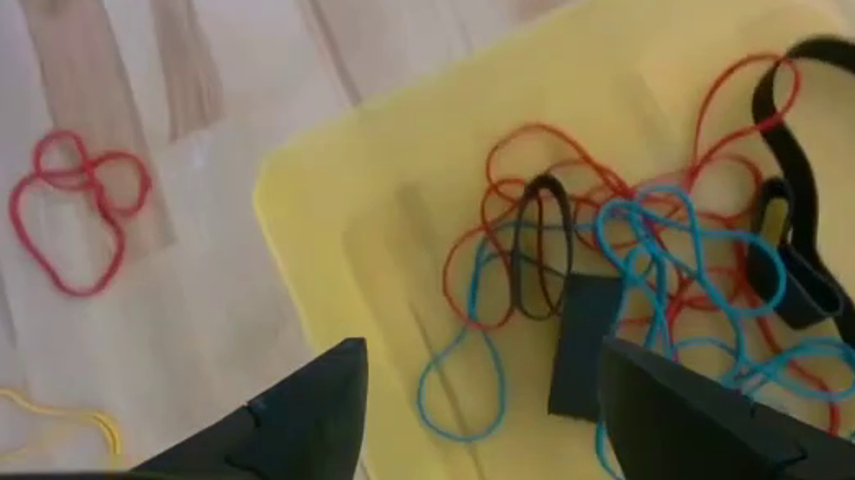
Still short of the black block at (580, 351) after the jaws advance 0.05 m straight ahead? Yes
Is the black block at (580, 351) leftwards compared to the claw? No
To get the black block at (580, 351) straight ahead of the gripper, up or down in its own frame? Down
